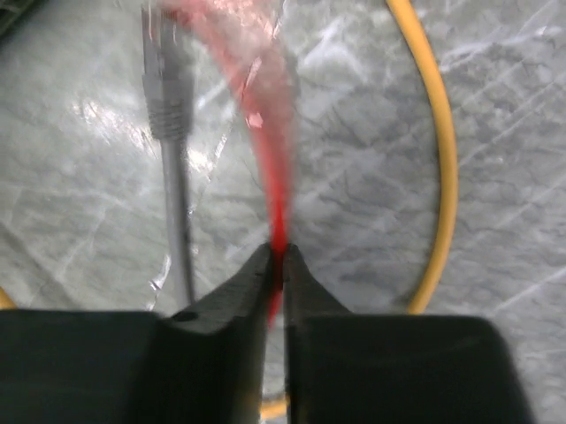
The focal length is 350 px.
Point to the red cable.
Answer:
(276, 200)

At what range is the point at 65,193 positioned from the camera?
14.1cm

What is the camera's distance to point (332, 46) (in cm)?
12.2

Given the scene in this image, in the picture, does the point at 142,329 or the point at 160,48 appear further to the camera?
the point at 160,48

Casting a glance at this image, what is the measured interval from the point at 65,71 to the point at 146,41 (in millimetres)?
32

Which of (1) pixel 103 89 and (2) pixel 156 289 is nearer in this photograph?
(1) pixel 103 89

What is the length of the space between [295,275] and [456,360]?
0.077 m

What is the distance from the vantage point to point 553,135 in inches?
5.27

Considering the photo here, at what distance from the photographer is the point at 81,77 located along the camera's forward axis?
124 millimetres

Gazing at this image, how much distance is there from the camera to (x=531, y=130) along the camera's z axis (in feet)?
0.436

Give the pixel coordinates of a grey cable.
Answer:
[174,168]

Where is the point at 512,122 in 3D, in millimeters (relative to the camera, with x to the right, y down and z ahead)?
(85, -34, 132)

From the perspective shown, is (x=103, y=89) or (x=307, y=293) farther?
(x=103, y=89)

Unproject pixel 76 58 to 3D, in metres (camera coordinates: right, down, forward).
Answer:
(-0.076, -0.054, 0.122)

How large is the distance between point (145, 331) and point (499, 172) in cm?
14.7

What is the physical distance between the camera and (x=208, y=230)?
147 mm

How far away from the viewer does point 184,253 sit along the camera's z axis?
0.151 meters

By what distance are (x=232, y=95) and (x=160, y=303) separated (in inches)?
3.91

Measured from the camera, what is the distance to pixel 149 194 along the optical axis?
141 millimetres
